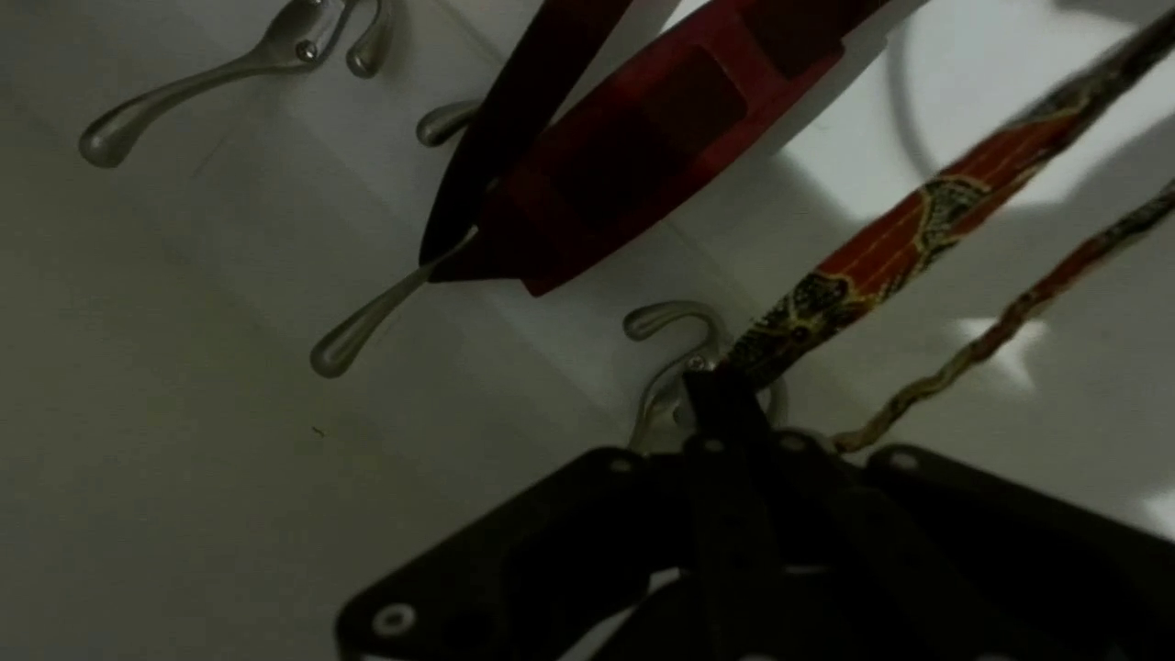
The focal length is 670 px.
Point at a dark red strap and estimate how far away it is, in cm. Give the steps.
Position in the image: (499, 127)
Edge pixels: (483, 102), (535, 137)
Size in the image = sqrt((535 - 483)^2 + (137 - 102)^2) = 63 px
Real size: about 1.9 cm
Depth = focal length * real size / size in the image = 670 * 1.9 / 63 = 20.2 cm
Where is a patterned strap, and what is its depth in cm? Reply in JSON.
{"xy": [895, 249], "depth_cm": 14.3}
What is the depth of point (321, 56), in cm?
23.5
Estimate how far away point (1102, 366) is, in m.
0.25
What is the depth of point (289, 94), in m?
0.24
